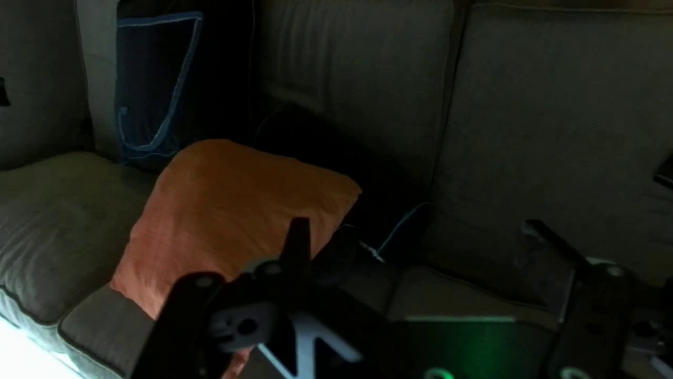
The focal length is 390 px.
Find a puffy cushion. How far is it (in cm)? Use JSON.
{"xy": [226, 205], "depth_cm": 60.6}
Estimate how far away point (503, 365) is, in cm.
8.2
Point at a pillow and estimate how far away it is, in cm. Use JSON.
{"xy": [157, 79], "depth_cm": 86.5}
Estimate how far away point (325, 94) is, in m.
0.887
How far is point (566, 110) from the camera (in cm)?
69.1
